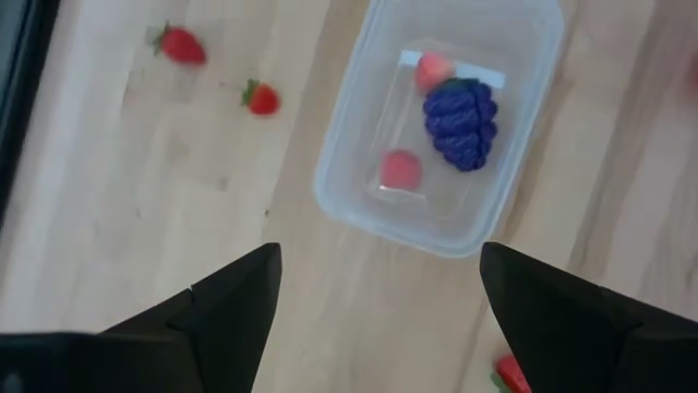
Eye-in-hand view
gripper pushed 19 in where it points... still short of the small red strawberry located at (260, 97)?
=> no
Tell me whether the hand should shift up or down, as the wrist camera sees it, to point at the small red strawberry located at (260, 97).
=> up
Should the hand be moved left or right to match up with the small red strawberry located at (260, 97)?
=> left
